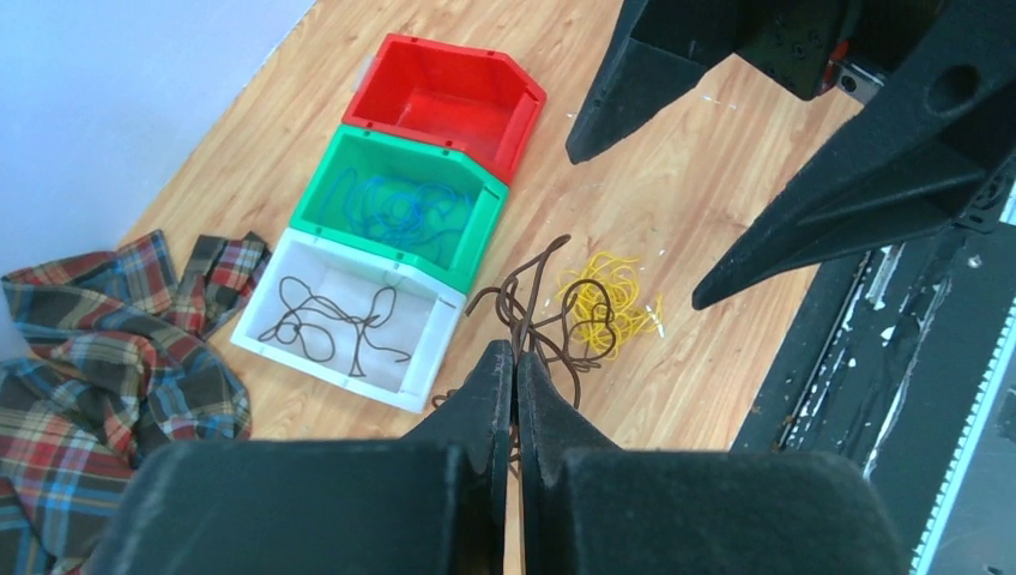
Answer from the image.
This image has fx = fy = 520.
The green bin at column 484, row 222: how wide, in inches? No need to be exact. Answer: Probably around 5 in.
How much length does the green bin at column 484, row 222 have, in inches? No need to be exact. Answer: It comes to about 7 in.
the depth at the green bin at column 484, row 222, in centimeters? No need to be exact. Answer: It's roughly 52 cm from the lens.
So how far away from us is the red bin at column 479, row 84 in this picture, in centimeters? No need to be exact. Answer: The camera is 57 cm from the red bin at column 479, row 84.
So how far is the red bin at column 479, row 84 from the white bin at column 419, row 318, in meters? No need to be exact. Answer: Roughly 0.27 m in a straight line.
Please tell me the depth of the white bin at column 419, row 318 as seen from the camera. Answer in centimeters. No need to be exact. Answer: I'd estimate 53 cm.
